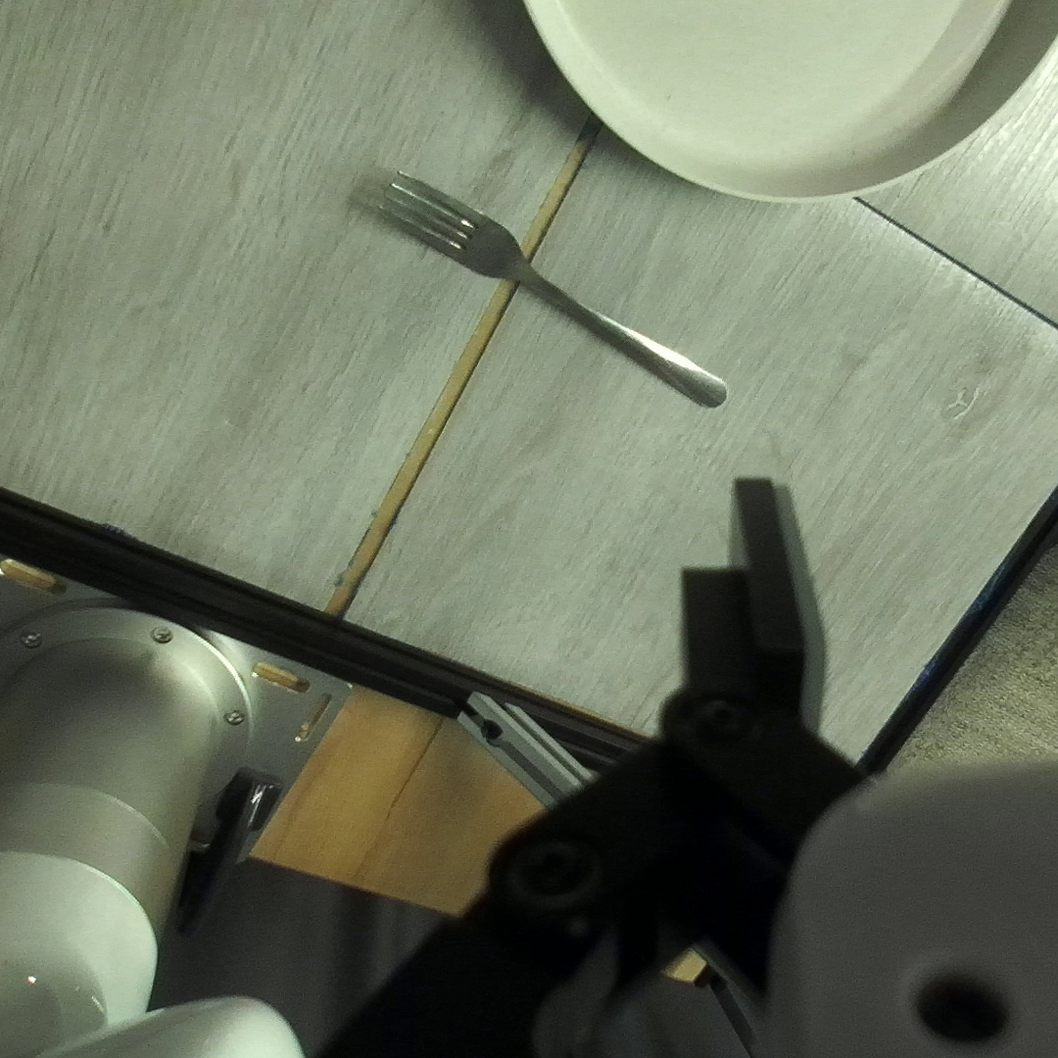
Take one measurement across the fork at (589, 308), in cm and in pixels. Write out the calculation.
True size ~ 17.8 cm
Endpoints: (385, 189), (726, 388)
Apparent size = sqrt((726 - 385)**2 + (388 - 189)**2) = 395 px
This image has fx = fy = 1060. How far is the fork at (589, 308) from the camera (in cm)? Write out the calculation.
Depth = focal length * true size / apparent size = 1060 * 17.8 / 395 = 47.8 cm
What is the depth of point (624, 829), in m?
0.100
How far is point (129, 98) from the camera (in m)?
0.414
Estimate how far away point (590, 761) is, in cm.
57.0
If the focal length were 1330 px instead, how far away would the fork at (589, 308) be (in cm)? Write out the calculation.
Depth = focal length * true size / apparent size = 1330 * 17.8 / 395 = 59.9 cm
